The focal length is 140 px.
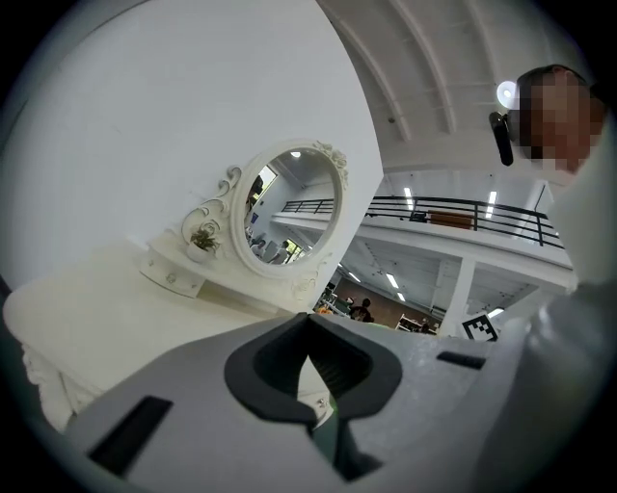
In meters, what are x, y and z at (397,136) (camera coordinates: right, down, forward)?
(2.829, -3.375, 3.532)

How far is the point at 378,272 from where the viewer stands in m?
4.963

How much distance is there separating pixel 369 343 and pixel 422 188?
5.976m

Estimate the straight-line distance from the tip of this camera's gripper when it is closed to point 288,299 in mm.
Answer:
633

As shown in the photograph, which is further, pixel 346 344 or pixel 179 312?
pixel 179 312

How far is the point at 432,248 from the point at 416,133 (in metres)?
3.731

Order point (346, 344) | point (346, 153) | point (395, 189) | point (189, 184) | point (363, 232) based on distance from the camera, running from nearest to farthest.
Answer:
1. point (346, 344)
2. point (189, 184)
3. point (346, 153)
4. point (363, 232)
5. point (395, 189)

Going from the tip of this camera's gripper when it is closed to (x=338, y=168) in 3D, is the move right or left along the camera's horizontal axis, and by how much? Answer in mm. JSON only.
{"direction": "right", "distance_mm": 154}

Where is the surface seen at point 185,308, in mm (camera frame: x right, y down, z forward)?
(-304, 164, 280)

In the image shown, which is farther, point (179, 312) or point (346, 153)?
point (346, 153)

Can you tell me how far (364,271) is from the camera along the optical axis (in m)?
5.285

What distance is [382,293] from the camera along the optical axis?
222.85 inches

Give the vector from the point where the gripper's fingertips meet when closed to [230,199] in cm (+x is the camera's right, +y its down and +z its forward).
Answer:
(-27.1, -20.1, 34.2)

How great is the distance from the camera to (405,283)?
4534mm

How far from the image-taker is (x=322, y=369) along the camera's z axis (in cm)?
8.5

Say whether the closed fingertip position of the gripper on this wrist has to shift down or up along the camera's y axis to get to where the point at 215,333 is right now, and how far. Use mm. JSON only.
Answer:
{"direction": "down", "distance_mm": 164}

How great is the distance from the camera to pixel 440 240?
2.054m

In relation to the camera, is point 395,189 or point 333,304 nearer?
point 395,189

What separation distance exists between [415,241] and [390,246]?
2.015 feet

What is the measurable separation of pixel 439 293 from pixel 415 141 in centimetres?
492.6

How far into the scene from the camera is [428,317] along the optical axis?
15.648 ft

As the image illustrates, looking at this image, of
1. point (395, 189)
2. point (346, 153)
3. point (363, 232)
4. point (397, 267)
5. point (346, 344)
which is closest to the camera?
point (346, 344)

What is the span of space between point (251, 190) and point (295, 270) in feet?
1.301

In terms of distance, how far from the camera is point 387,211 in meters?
3.378

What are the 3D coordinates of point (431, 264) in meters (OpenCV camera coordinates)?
(2.939, 0.511, 2.830)

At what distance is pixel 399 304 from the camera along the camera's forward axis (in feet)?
17.956

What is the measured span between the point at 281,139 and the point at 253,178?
0.222 metres
